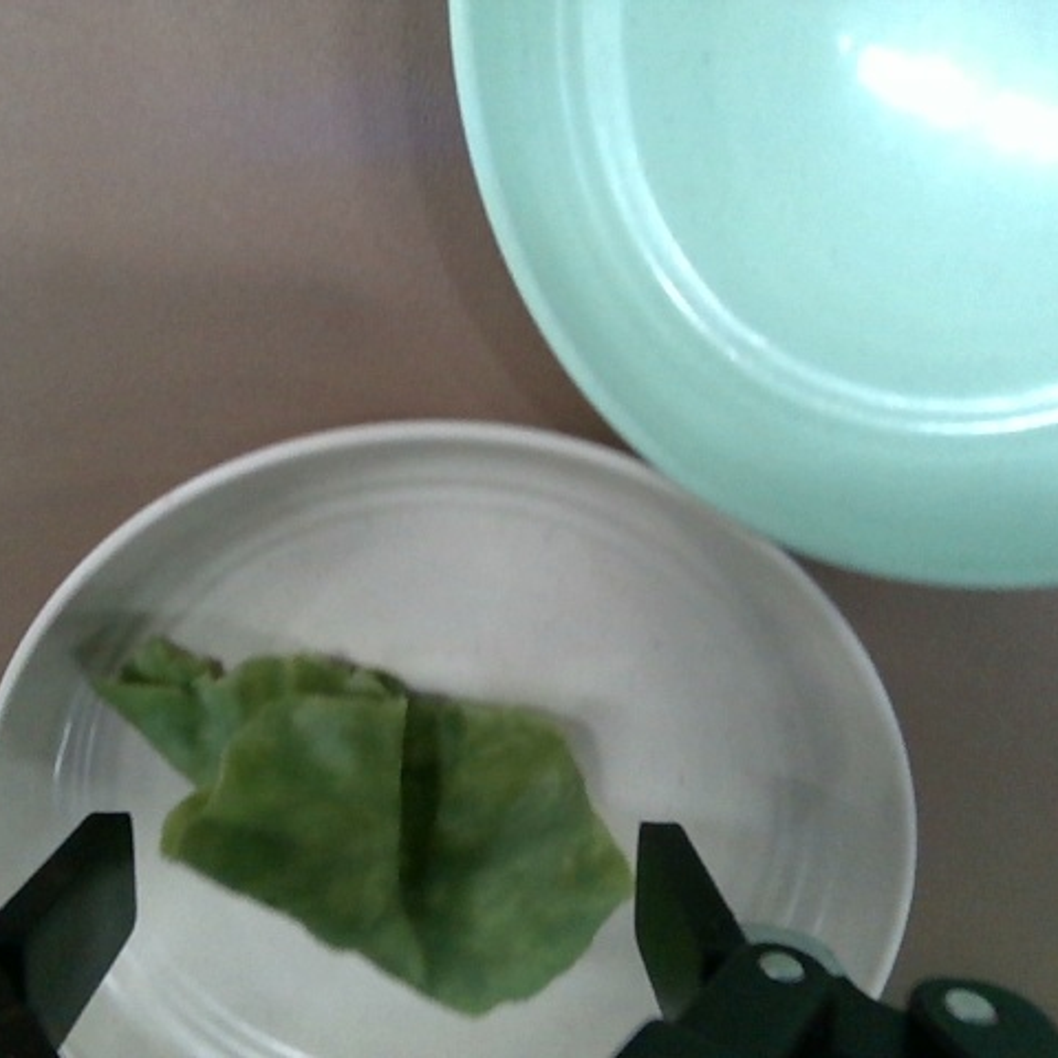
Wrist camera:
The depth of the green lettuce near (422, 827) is 17.2 cm.
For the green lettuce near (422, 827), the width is 5.0 cm.
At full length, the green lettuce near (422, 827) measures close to 11.5 cm.
